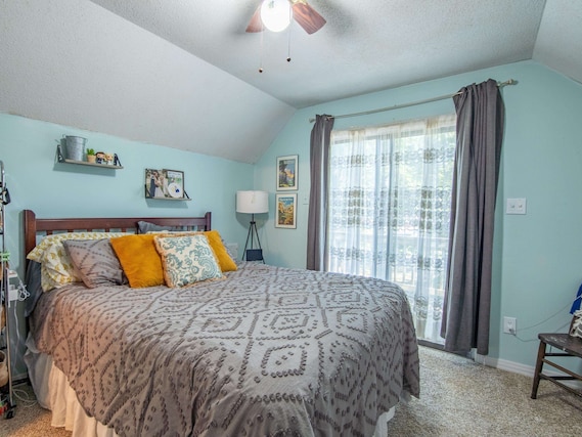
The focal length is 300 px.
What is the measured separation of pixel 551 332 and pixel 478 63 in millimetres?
2234

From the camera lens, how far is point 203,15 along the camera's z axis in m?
1.88

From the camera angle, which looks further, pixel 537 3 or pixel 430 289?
pixel 430 289

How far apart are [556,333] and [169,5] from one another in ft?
11.6

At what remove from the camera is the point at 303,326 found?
52.5 inches

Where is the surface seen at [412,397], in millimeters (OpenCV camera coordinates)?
(852, 1259, 2151)

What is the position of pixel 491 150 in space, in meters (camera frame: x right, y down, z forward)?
(1.64, -0.55, 2.54)

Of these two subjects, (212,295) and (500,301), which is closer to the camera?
(212,295)

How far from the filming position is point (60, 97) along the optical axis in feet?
7.05

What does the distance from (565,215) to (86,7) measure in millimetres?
3612

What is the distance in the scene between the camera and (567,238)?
2386 mm

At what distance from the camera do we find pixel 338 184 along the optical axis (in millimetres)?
3397

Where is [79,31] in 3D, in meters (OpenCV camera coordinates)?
(-1.36, -1.20, 1.86)

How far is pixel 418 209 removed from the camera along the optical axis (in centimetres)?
292

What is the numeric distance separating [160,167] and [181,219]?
586 millimetres

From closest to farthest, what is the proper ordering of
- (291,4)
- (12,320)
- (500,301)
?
(291,4) → (12,320) → (500,301)

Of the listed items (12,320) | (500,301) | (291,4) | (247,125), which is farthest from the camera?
(247,125)

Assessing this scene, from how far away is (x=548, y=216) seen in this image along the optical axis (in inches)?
96.3

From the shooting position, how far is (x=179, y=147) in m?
3.15

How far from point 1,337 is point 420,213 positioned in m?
3.46

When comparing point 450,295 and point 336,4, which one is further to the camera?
point 450,295

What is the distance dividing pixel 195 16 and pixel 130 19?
451mm

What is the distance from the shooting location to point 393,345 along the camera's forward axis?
1655 mm
